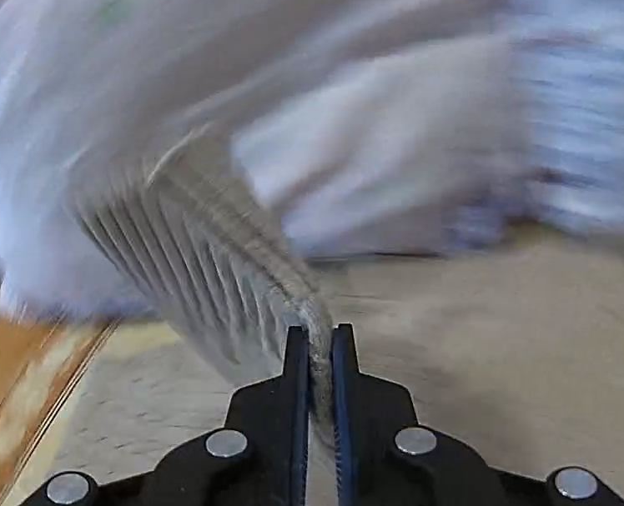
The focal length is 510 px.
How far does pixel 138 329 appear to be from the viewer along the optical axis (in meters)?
0.384

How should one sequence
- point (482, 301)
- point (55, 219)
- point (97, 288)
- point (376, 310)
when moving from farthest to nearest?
1. point (97, 288)
2. point (55, 219)
3. point (376, 310)
4. point (482, 301)

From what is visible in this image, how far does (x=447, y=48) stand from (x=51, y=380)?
39.7 cm

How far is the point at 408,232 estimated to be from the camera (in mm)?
295

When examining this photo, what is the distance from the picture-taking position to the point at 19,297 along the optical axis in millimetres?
463

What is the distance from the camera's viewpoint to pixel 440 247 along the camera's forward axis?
0.280m

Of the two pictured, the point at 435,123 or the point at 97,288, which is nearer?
the point at 435,123

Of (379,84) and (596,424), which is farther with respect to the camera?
(379,84)

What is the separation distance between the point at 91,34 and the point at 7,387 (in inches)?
13.45

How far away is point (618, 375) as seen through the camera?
175 mm

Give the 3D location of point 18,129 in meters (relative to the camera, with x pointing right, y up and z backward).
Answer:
(-0.218, 0.087, -0.328)

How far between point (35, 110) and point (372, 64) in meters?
0.232

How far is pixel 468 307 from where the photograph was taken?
0.797 feet

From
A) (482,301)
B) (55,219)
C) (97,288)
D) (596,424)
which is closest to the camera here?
(596,424)

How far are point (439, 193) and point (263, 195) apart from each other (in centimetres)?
10.4

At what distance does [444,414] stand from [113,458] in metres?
0.195

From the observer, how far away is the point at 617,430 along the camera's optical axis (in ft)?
0.523

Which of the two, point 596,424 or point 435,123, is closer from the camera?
point 596,424

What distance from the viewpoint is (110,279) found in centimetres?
38.7

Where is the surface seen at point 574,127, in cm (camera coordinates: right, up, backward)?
(12.9, 6.0, -22.3)

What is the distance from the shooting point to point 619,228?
0.721 ft

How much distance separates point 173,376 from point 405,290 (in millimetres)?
154

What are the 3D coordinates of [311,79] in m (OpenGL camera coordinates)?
(0.000, 0.097, -0.277)
